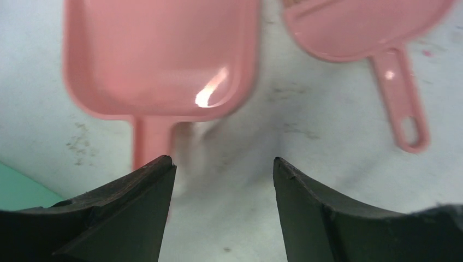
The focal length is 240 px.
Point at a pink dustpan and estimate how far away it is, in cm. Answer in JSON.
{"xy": [159, 54], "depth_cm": 18.8}
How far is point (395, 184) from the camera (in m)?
0.18
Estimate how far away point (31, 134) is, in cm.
20.9
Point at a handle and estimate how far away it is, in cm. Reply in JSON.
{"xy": [391, 65], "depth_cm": 17.3}
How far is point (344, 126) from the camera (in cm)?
18.3
